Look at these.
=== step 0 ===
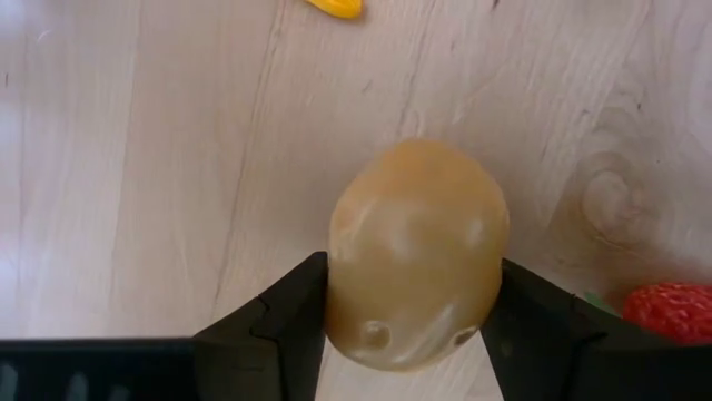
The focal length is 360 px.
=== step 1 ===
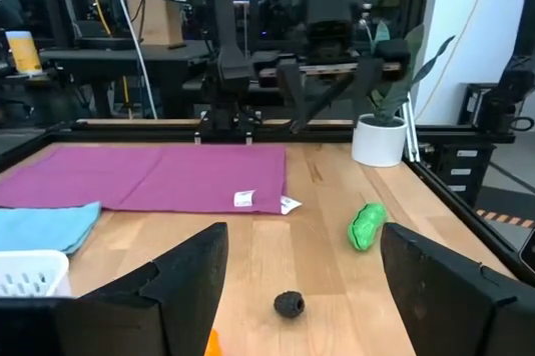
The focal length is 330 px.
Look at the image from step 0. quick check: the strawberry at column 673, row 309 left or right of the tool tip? right
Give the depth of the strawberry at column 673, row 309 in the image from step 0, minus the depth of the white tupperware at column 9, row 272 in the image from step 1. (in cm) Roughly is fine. -15 cm
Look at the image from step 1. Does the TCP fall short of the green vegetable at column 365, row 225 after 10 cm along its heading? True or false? true
